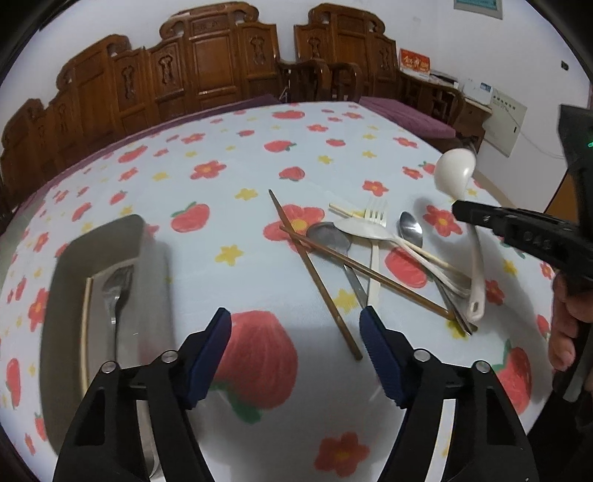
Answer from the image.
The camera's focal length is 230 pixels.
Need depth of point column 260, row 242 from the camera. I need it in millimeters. Roughly 216 millimeters from the viewpoint.
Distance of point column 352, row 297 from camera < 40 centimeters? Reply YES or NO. YES
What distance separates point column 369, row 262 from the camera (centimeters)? Around 20 centimeters.
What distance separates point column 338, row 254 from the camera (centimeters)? About 20 centimeters.
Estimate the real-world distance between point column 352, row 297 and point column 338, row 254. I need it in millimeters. Somewhere around 40 millimeters.
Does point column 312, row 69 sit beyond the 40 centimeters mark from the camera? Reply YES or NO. YES
